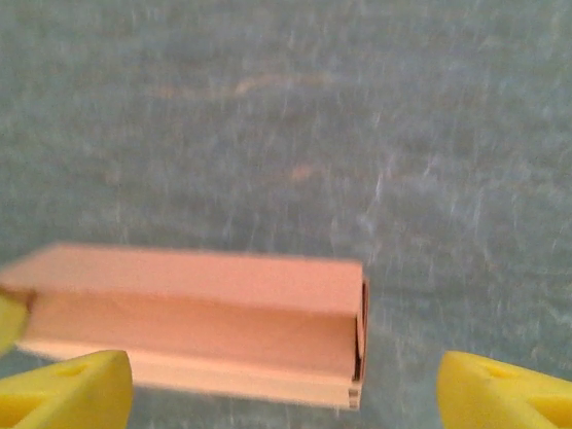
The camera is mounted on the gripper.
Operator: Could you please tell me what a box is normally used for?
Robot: Holding or storing things
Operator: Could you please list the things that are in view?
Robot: I can see an orange-pink box-like object, yellow gripper parts and a grey, marked surface.
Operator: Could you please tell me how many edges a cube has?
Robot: A cube has twelve edges.
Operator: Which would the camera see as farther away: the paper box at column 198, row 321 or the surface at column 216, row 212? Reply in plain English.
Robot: The surface at column 216, row 212 is further away.
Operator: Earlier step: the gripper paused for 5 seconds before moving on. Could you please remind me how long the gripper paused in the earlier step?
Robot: The gripper paused for 5 seconds.
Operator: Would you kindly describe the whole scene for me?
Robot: An orange-pink, box-like object lies on a grey, streaky surface towards the lower left. Yellow gripper parts reach in from the bottom corners. The picture is somewhat blurry.
